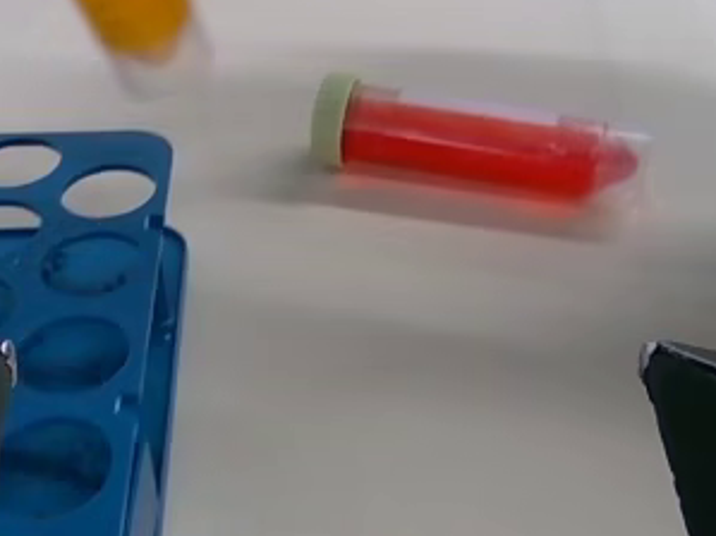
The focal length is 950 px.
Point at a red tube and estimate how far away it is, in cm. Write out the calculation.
Position in the image: (532, 154)
Edges: (313, 117), (638, 168)
Size in the image = √((638 − 313)² + (168 − 117)²) = 329 px
Real size ≈ 11.5 cm
Distance from the camera = focal length × real size / size in the image = 950 × 11.5 / 329 = 33.2 cm
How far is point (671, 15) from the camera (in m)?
0.452
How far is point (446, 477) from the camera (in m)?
0.248
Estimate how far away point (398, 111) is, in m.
0.340
